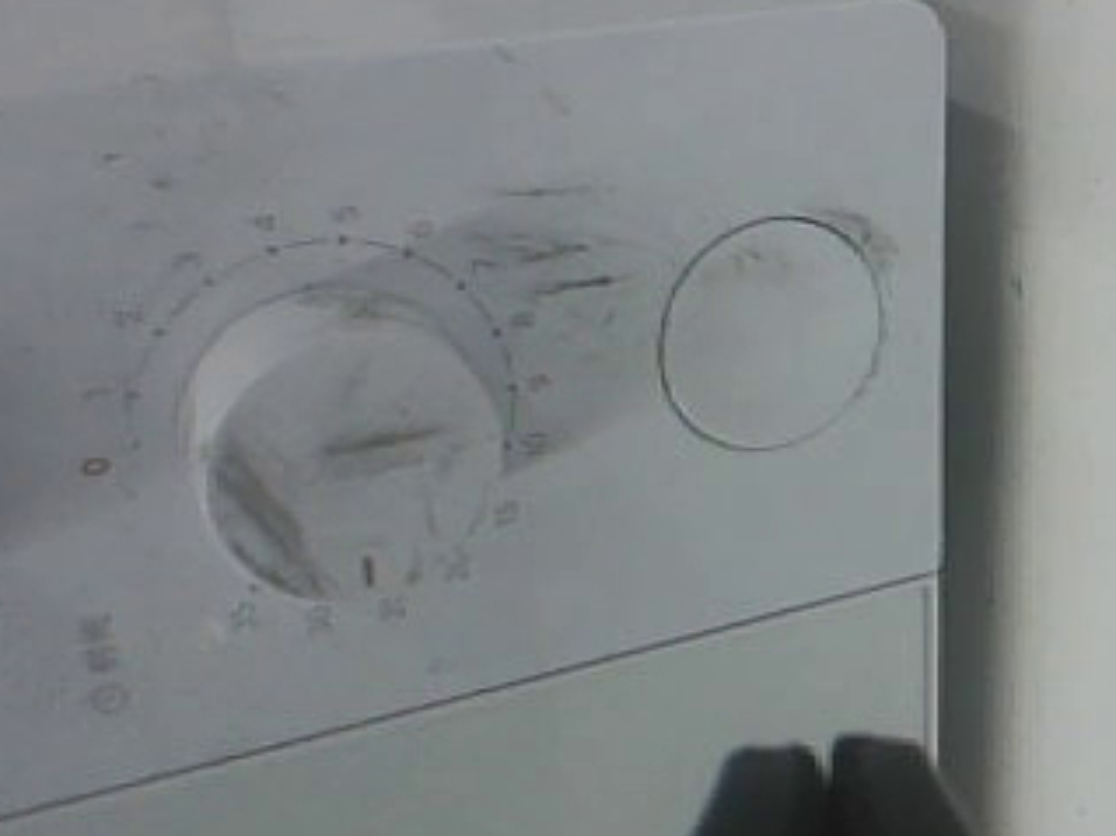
1. 0.064m of clearance, enough for the knob at pixel 344,435? Yes or no?
yes
